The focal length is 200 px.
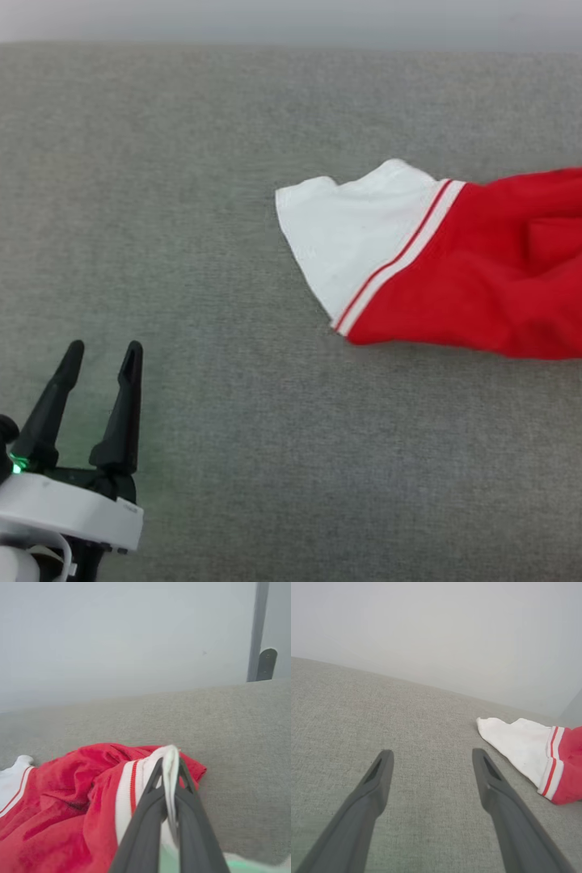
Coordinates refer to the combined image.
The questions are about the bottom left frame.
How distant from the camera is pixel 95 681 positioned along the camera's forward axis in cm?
54.6

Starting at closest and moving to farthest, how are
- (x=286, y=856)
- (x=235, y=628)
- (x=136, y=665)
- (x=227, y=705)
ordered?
(x=286, y=856), (x=227, y=705), (x=235, y=628), (x=136, y=665)

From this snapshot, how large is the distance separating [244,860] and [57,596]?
19.69 inches

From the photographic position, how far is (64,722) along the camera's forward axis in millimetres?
385

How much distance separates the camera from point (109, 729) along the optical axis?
335 millimetres

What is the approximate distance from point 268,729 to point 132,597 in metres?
0.333

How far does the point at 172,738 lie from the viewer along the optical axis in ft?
0.932

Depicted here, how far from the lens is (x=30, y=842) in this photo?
0.188m

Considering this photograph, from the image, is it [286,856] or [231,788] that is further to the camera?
[231,788]

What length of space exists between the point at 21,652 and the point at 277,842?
1.969 feet

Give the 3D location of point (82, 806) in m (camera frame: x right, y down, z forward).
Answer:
(-0.064, 0.080, 0.210)

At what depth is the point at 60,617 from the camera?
0.420 m

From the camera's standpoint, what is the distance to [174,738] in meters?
0.284

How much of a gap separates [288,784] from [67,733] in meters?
0.334

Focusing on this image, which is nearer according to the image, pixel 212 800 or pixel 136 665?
pixel 212 800

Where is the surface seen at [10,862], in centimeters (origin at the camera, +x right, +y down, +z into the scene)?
(-12.1, 12.1, 18.7)

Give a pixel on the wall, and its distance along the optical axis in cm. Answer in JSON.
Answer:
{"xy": [71, 642], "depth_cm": 46.3}

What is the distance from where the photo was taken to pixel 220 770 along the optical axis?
0.235 meters
